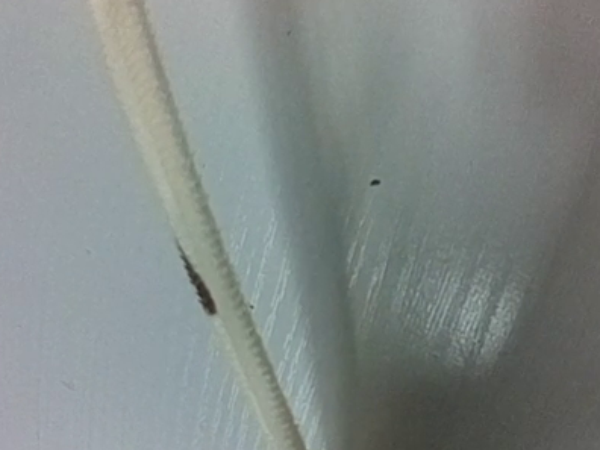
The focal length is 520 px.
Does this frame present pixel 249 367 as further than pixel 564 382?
Yes

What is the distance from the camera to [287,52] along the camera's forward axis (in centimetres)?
8.6

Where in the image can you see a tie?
(171, 179)

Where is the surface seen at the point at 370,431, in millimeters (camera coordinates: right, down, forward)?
(12, 36, 86)

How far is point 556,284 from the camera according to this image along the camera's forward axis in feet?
0.228

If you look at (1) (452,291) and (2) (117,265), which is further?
(2) (117,265)

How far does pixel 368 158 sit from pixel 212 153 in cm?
3.0

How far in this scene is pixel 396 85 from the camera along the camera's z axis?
0.256 feet

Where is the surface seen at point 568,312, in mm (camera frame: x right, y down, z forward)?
(40, 13, 69)

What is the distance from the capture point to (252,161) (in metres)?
0.091

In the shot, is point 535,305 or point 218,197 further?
point 218,197

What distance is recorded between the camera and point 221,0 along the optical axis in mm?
91

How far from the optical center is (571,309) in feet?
0.225

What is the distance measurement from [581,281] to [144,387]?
92 mm

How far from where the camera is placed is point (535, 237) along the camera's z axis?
0.231ft

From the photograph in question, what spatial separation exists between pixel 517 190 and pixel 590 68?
0.021 m

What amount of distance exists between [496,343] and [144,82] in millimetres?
82

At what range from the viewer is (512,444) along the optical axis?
74 millimetres
